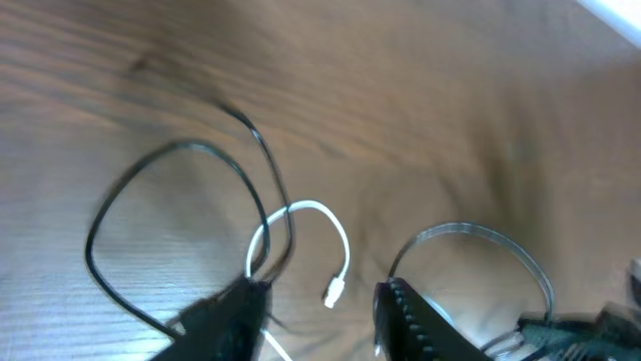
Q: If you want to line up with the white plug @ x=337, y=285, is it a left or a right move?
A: right
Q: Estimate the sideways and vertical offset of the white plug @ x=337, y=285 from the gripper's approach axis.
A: right by 14mm and down by 170mm
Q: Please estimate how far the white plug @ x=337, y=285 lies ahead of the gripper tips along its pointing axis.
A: approx. 181mm
